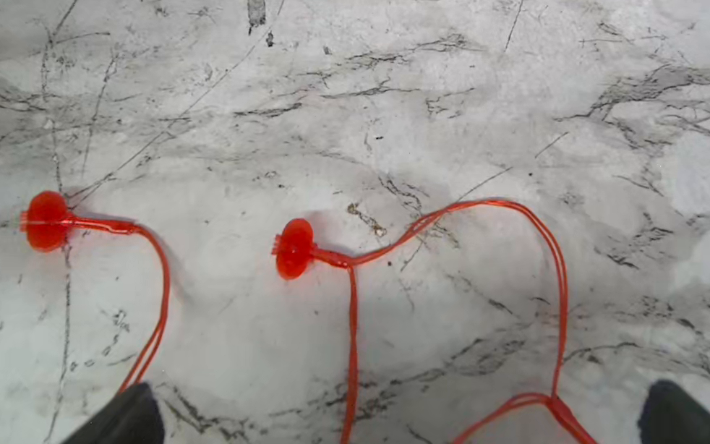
I want to know how far point (578, 112) is from the camera. (in millimeters)
223
how far point (111, 330) from point (520, 275)
(in millimeters)
145
Point (380, 1) is it farther from camera than point (111, 330)?
Yes
Depth reading at point (685, 272) in millimeters?
184
From where this photo was taken, how far away is point (556, 377) in millimeters?
167
What's the 3D distance point (578, 112) to point (380, 1) in millimeters?
124
how far away is point (332, 422) from the camera in this shot
(in millimeters)
164
